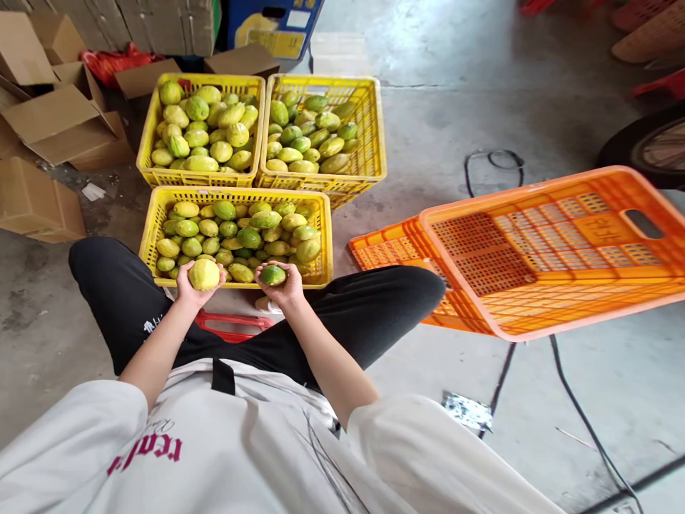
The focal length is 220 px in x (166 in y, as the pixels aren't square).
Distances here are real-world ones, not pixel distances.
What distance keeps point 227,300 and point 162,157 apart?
64.7cm

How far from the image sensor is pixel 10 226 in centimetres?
26.1

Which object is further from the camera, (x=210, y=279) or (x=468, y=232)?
(x=468, y=232)

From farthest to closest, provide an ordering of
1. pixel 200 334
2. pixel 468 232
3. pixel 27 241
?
pixel 468 232 → pixel 27 241 → pixel 200 334

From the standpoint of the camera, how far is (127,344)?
10.06 inches

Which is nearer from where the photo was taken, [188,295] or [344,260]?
[188,295]

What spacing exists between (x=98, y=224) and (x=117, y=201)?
148mm

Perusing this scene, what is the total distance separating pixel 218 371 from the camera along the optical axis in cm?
27.0

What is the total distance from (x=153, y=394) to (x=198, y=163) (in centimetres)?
67.6

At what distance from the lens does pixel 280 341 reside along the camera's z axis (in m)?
0.401

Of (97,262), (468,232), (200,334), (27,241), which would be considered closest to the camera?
(97,262)

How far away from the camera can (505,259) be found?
128.4cm

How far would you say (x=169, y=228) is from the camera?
524mm

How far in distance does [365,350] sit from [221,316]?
0.422 m

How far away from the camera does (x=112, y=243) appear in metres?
0.272

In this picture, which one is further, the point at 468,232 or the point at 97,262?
the point at 468,232

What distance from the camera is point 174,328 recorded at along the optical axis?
29.5 centimetres

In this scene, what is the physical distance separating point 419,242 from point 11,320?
137.6 centimetres

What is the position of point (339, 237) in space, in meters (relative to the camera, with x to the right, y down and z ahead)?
(-0.011, -0.096, 0.957)

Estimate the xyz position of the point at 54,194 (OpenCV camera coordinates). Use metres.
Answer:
(-0.866, -0.286, 0.387)

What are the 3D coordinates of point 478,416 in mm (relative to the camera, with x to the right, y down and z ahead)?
(368, 666, 1021)

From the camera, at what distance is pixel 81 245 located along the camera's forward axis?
0.226m

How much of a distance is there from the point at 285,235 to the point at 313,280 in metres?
0.187
